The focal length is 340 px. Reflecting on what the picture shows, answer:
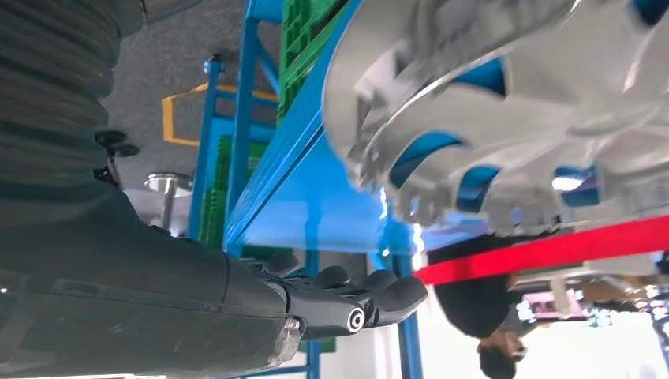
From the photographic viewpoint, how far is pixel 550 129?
240 mm

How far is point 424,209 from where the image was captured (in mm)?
343

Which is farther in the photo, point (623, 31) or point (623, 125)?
point (623, 125)

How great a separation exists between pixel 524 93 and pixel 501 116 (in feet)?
0.09

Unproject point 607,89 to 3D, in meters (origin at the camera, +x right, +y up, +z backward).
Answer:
(0.166, 0.063, -0.204)

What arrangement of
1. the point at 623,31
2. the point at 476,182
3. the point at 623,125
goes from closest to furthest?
the point at 623,31 → the point at 623,125 → the point at 476,182

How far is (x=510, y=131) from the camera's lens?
248 mm

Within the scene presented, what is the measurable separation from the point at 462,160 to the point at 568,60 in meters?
0.13

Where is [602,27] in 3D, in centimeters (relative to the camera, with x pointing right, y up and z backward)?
(13.2, 8.2, -16.5)

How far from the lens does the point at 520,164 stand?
0.31 metres

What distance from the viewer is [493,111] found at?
22.7 centimetres

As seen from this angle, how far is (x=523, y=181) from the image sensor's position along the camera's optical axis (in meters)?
0.36

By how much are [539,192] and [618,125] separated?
141mm

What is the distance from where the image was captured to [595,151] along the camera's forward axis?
0.29 meters

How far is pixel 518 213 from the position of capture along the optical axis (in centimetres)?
37.5

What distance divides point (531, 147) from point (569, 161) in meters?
0.07

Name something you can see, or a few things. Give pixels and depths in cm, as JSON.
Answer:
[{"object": "wheel cover", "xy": [506, 103], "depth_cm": 21.6}]

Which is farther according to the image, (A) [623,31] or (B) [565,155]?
(B) [565,155]
